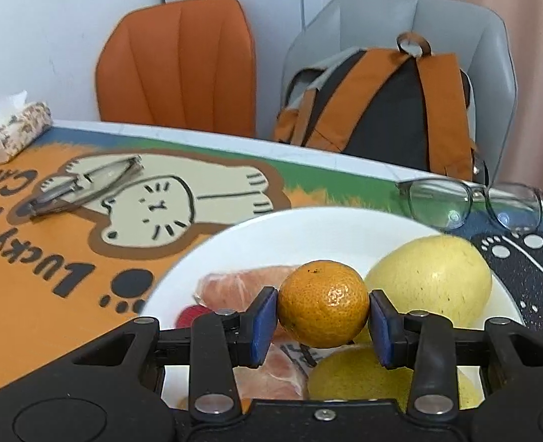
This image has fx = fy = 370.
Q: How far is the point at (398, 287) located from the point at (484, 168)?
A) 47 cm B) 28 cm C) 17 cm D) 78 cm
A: A)
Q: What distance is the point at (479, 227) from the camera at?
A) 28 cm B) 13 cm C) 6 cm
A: A)
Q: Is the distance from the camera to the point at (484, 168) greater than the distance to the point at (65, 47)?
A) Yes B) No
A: B)
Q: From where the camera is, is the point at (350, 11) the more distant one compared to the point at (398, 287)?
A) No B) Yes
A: B)
